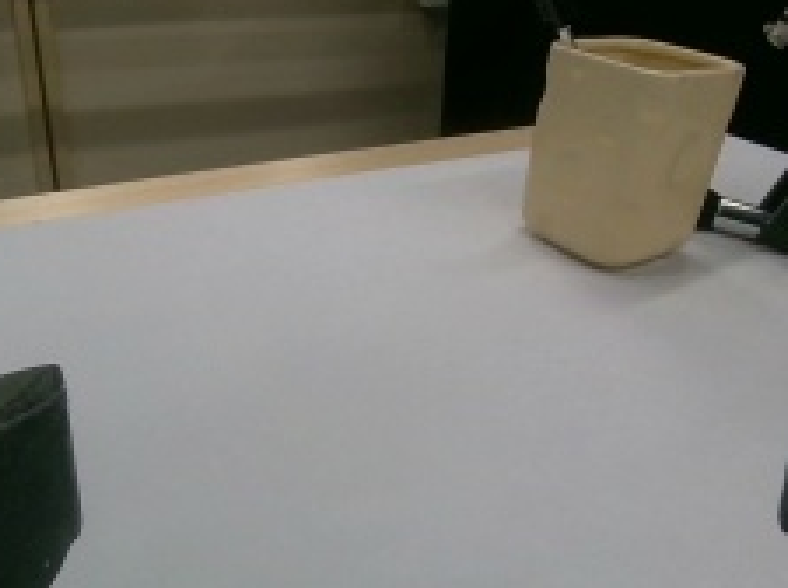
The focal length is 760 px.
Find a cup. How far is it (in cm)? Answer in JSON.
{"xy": [639, 92], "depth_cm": 36.7}
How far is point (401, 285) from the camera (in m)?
0.390
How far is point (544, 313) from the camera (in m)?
0.375
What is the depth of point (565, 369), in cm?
33.3
